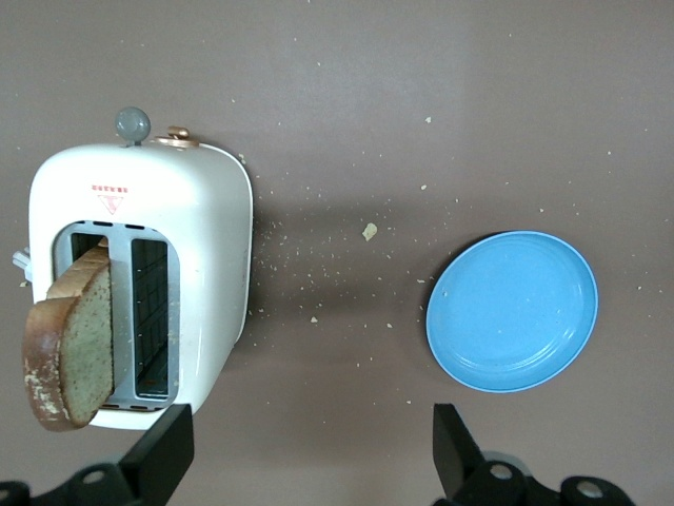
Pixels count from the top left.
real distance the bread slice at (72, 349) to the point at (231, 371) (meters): 0.258
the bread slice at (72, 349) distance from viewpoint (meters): 0.250
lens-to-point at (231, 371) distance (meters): 0.492
